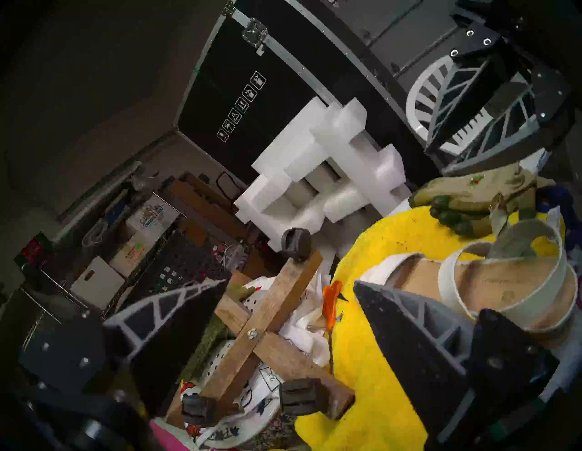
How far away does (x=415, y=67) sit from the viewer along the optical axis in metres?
2.218

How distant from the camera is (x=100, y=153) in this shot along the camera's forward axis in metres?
2.170

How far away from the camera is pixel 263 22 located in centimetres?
84.4

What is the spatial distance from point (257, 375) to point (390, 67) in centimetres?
314.4

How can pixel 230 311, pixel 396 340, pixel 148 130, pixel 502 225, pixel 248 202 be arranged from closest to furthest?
pixel 396 340 < pixel 502 225 < pixel 230 311 < pixel 248 202 < pixel 148 130

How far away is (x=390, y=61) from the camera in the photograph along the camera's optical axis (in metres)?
2.290

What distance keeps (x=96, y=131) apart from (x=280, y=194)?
270.8cm

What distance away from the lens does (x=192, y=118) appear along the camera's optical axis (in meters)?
1.313

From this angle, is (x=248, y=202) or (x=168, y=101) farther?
(x=168, y=101)

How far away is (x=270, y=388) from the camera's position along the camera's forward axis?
29.5 cm

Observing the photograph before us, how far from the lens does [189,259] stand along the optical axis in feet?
2.187

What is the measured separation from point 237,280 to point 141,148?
2.739 m

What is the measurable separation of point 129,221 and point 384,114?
2.101 meters

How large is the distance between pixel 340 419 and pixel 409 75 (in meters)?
3.148

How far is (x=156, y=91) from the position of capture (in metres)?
3.041

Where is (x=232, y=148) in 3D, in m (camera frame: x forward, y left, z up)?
(1.395, 0.368, 0.482)

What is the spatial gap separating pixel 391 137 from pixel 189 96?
1.143 meters

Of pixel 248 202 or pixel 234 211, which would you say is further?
pixel 234 211

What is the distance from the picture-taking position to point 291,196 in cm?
135.7

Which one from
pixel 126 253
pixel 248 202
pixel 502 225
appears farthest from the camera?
pixel 126 253

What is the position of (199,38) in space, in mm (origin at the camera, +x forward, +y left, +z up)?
(2385, 1129, 2326)

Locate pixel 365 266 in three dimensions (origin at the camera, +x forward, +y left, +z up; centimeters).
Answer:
(36.5, -12.7, -7.2)

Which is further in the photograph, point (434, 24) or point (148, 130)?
point (148, 130)
